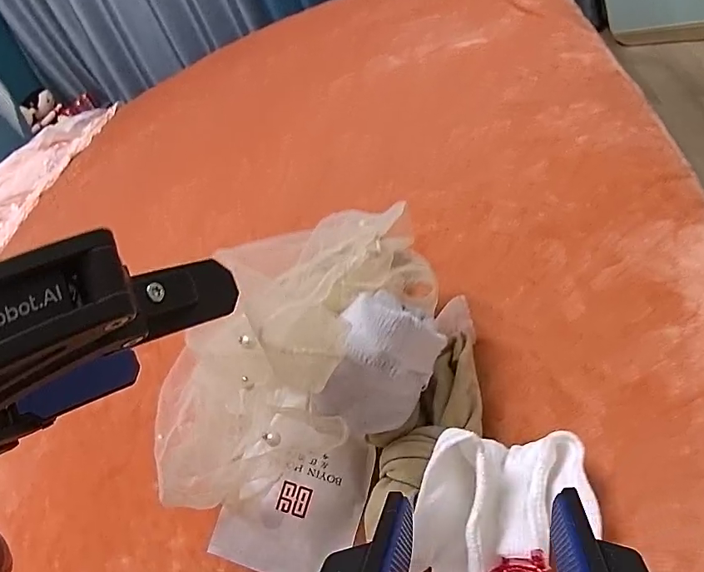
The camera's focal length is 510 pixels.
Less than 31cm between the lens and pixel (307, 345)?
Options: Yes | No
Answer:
Yes
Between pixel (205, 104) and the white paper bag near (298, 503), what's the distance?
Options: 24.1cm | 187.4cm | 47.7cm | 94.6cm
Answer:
94.6cm
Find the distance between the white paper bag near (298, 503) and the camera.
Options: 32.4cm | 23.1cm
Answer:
23.1cm
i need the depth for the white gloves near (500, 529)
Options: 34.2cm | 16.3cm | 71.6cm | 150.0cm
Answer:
16.3cm
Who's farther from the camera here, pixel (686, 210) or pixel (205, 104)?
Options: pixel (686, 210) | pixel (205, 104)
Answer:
pixel (205, 104)
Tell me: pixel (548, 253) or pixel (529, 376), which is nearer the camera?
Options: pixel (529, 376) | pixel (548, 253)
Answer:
pixel (529, 376)
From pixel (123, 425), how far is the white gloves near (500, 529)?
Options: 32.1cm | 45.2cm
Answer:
32.1cm
